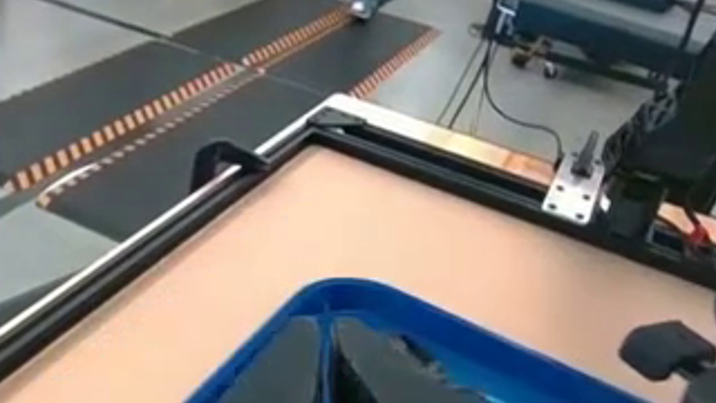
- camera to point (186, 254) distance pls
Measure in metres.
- 0.680 metres
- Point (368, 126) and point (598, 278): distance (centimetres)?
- 35.3 centimetres
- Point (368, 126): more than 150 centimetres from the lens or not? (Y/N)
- N
